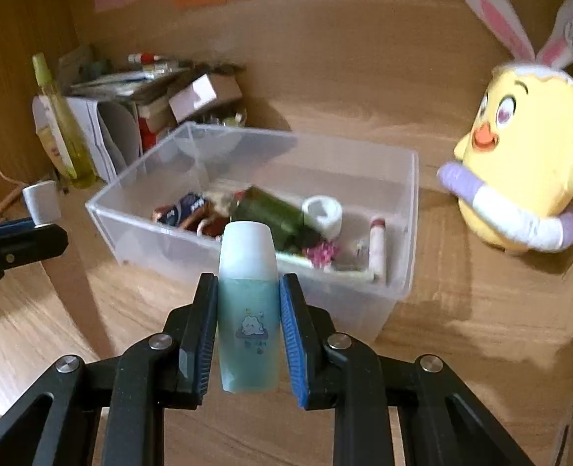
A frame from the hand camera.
Depth-wise, which is further back, the point at 232,406 or the point at 124,365? Return JSON.
Answer:
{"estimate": "point at 232,406"}
Depth-wise, which is further back, the point at 153,383 or the point at 213,174? Return JSON.
Answer:
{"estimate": "point at 213,174"}
Depth-wise, which is further back, the point at 92,385 or the point at 339,157? Return JSON.
Answer:
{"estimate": "point at 339,157"}
The point at 96,117 is how far from the camera, in inches? Return JSON.
Answer:
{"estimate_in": 11.7}
Between the point at 153,383 and the point at 232,406, what's the distance, in inches? Return JSON.
Answer:
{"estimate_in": 5.7}
